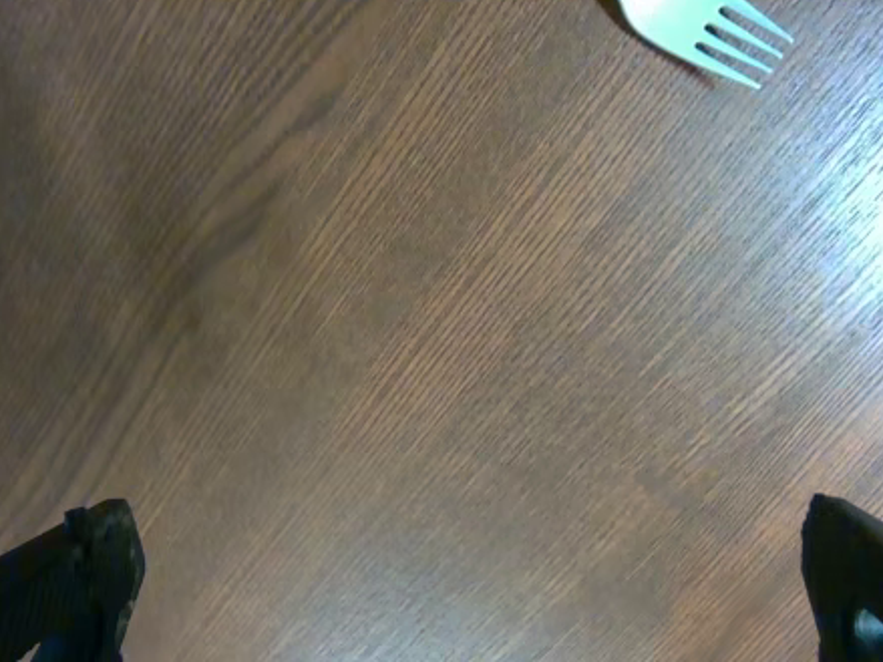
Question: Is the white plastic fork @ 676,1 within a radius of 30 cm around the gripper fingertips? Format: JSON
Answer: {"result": true}

